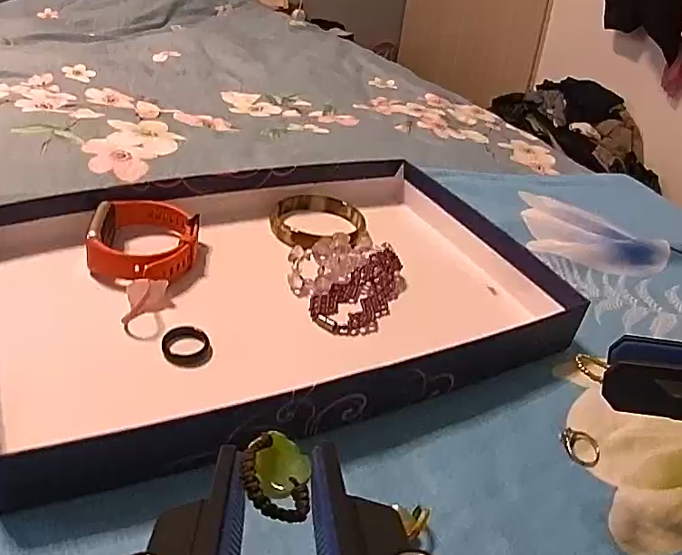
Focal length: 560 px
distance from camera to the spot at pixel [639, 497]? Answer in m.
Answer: 0.215 meters
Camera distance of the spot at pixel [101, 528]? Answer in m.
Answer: 0.164 meters
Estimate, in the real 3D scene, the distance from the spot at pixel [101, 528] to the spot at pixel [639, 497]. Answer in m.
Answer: 0.226 meters
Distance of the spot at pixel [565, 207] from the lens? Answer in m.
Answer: 0.471 meters
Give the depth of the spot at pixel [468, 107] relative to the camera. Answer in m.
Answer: 1.057 meters
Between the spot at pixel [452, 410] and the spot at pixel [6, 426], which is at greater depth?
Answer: the spot at pixel [452, 410]
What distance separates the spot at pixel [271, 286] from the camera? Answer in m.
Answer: 0.298 meters
